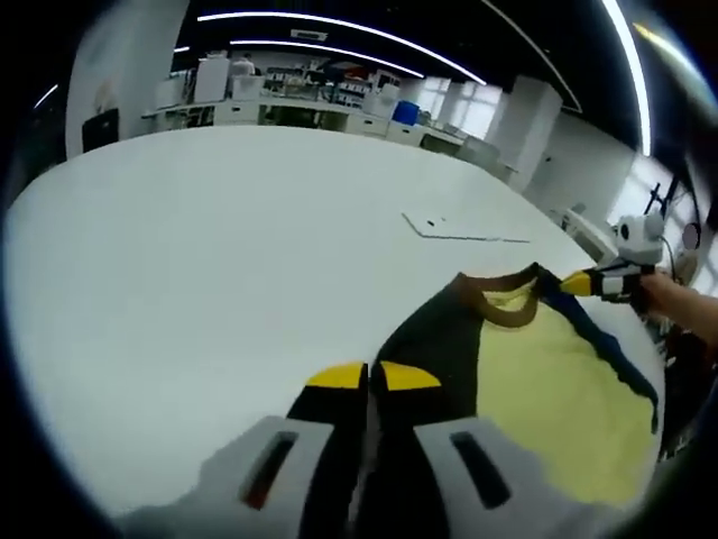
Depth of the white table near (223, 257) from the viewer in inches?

~6.8 inches

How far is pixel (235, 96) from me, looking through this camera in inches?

~53.0 inches

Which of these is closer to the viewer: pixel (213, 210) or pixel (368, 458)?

pixel (368, 458)

